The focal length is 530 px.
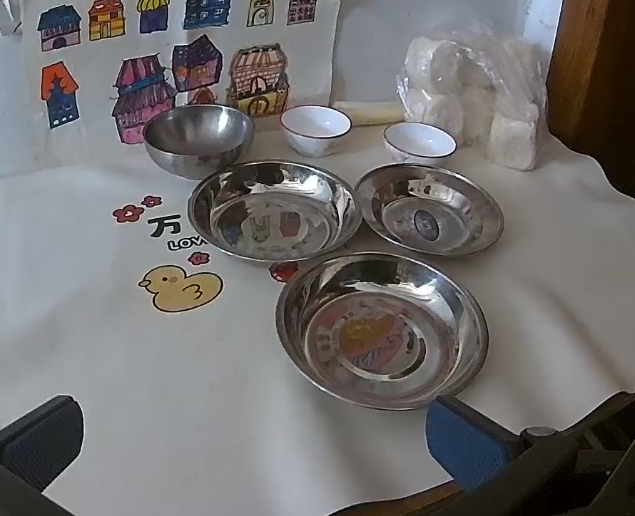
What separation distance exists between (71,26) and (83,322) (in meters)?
0.32

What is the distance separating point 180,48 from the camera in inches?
22.05

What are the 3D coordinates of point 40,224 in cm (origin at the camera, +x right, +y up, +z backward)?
(-28.5, 3.6, -49.9)

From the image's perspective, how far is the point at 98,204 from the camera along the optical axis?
1.738 ft

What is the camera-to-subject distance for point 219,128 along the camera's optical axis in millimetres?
597

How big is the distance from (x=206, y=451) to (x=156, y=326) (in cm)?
12.2

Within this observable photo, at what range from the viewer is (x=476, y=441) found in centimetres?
11.0

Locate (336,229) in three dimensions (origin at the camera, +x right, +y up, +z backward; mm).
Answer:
(18, 27, -508)

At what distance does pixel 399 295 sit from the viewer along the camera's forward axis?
46.3 centimetres

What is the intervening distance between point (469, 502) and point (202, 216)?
45.0cm

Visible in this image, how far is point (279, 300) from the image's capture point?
0.41 meters

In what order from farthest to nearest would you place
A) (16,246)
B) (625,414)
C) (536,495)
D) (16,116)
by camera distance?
1. (16,116)
2. (16,246)
3. (625,414)
4. (536,495)

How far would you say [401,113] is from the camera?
70.2cm

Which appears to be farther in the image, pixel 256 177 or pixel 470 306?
pixel 256 177

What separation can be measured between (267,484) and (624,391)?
1.012ft

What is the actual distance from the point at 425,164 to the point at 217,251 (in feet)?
0.85

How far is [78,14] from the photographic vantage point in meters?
0.48

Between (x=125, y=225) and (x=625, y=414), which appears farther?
(x=125, y=225)

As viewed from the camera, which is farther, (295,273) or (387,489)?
(295,273)

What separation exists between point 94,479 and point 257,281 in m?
0.22

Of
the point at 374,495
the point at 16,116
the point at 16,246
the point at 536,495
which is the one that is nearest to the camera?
the point at 536,495

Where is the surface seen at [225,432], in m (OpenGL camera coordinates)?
(-0.061, -0.119, -0.346)

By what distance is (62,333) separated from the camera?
1.296ft
